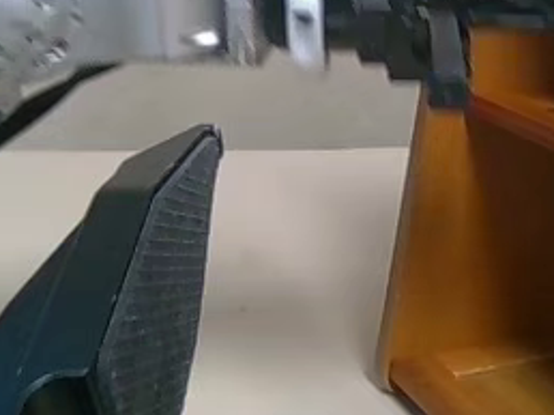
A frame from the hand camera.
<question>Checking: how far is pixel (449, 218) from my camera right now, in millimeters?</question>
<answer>Approximately 412 mm.</answer>
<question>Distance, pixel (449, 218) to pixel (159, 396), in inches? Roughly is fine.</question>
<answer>It comes to 13 in.</answer>
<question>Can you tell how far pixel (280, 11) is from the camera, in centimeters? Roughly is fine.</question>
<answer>Roughly 26 cm from the viewpoint.</answer>
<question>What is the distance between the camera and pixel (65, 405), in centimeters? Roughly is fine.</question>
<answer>That's 7 cm.</answer>
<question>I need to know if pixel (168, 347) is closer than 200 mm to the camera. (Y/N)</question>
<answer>Y.</answer>
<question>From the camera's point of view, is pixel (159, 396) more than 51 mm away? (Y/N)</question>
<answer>Y.</answer>
